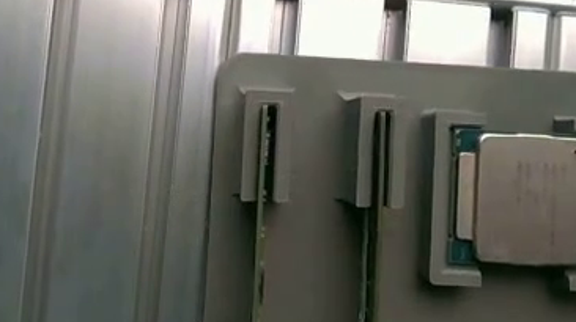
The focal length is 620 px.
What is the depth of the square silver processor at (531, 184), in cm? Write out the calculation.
Physical size ≈ 4.2 cm
Opposite edges: (529, 265), (533, 136)
Size in pixels = √((533 - 529)² + (265 - 136)²) = 129 px
Depth = focal length · physical size / size in pixels = 620 · 4.2 / 129 = 20.2 cm
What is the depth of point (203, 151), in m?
0.220
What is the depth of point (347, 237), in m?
0.213
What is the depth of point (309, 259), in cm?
21.2
